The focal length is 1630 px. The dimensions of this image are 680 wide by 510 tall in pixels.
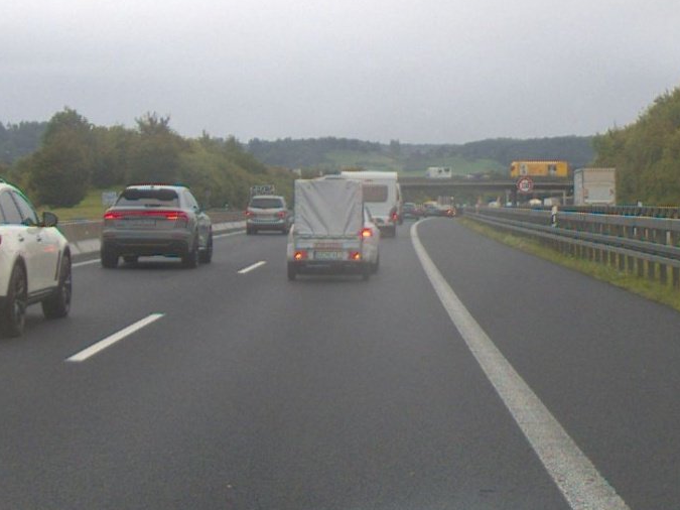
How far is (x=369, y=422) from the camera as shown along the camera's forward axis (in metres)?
11.2

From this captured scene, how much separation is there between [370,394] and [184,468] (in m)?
3.64

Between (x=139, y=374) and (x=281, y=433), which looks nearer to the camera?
(x=281, y=433)

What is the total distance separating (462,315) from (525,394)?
845 centimetres

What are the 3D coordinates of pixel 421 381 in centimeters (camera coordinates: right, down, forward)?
(68, 100, 1357)

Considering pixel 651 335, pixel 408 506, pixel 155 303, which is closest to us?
pixel 408 506

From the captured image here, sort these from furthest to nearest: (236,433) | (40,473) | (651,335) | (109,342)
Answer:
(651,335)
(109,342)
(236,433)
(40,473)

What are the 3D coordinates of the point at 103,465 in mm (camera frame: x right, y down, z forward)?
(-1385, 1172, 9668)

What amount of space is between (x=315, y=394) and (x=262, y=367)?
1.99m

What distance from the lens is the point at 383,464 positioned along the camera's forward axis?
9.50m

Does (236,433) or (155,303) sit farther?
(155,303)

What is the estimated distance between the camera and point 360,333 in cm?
1825

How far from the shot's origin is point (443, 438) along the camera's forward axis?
34.0 feet

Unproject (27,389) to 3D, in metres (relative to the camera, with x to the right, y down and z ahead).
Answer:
(-2.47, 1.01, 13.06)

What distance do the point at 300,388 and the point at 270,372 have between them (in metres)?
1.28

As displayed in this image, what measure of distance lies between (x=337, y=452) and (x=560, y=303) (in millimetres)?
14553

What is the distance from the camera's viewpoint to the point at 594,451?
997cm

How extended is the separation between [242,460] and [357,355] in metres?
6.37

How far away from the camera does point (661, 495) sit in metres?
8.29

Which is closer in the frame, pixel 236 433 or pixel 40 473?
pixel 40 473

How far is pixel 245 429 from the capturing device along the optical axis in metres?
10.8

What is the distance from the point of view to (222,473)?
30.2ft

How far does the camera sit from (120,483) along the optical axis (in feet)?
29.1
